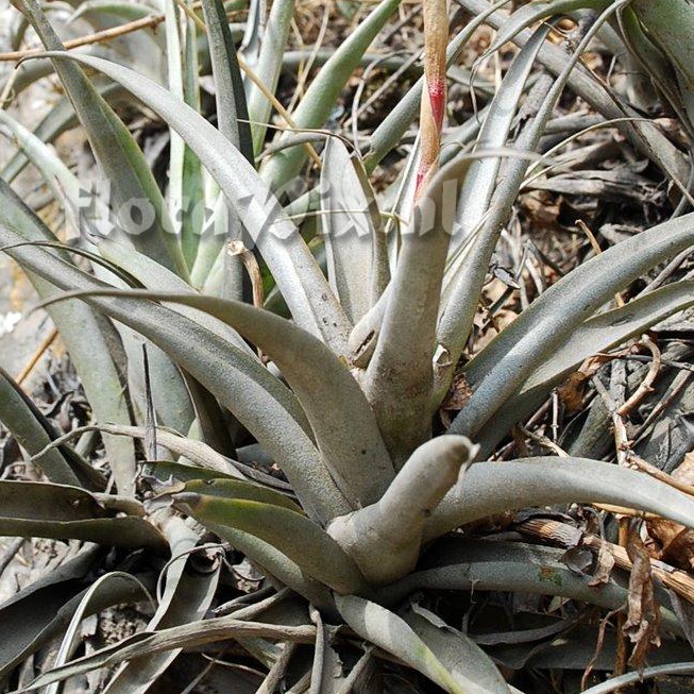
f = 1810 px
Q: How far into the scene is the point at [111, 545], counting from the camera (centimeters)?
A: Roughly 65.3 centimeters.
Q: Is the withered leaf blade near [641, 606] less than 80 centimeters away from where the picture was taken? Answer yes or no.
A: Yes.
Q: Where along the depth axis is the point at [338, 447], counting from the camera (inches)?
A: It's 22.8 inches away.
